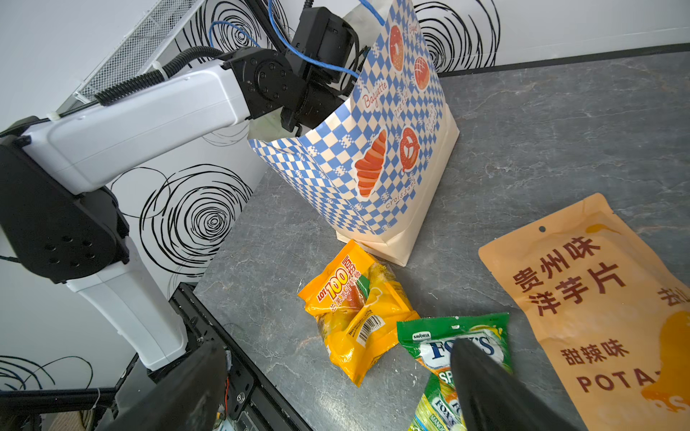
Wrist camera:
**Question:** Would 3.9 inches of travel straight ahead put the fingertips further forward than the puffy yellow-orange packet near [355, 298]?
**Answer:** no

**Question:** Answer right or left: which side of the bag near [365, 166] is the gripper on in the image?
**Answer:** left

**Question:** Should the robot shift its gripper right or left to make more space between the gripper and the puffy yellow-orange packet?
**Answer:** left

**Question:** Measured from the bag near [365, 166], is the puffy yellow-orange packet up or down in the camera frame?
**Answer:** down

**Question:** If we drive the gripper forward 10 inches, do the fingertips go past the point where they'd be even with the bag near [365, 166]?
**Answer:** yes

